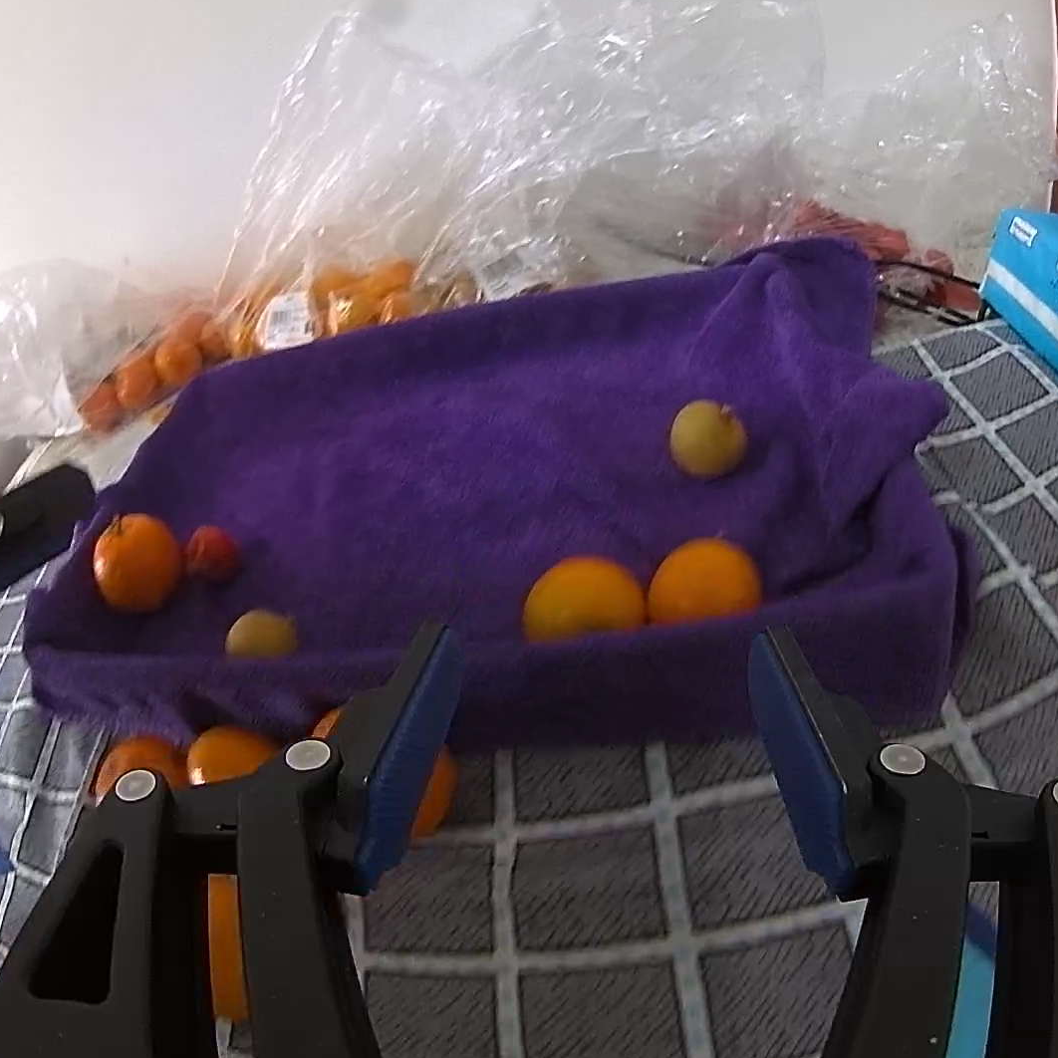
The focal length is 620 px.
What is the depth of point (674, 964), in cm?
10.8
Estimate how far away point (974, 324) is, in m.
0.278
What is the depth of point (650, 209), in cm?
30.5
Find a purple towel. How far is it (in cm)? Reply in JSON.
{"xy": [396, 479], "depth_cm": 25.1}
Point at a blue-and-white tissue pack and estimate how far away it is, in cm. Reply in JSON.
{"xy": [1054, 299], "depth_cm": 22.2}
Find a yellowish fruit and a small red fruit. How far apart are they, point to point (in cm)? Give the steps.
Yellowish fruit: pixel (705, 434), depth ≈ 21.6 cm
Small red fruit: pixel (213, 551), depth ≈ 20.8 cm
Gap across the image ≈ 19.7 cm
Depth gap = 21.6 − 20.8 = 0.8 cm
Straight-line distance = √(gap across the image² + depth gap²) = √(19.7² + 0.8²) = 19.7 cm
